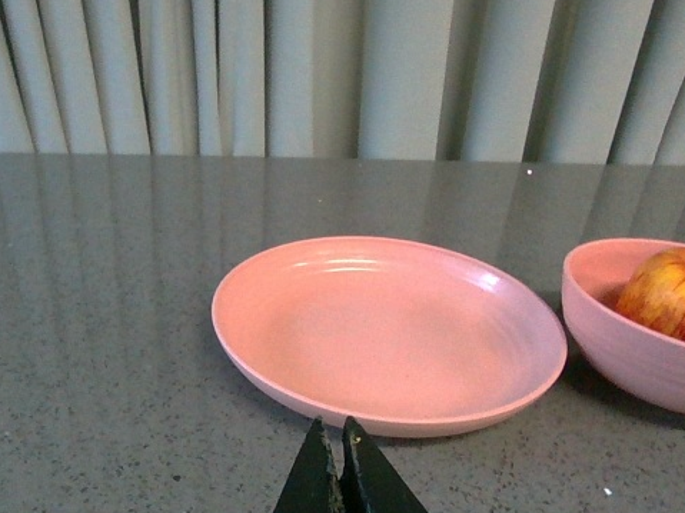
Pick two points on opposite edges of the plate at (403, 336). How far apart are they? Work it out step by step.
Actual size ≈ 18.4 cm
Edge pixels: (214, 300), (560, 372)
Size in the image = √((560 - 214)² + (372 - 300)²) = 353 px
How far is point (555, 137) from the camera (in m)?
0.702
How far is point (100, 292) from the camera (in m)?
0.396
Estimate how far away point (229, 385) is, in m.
0.305
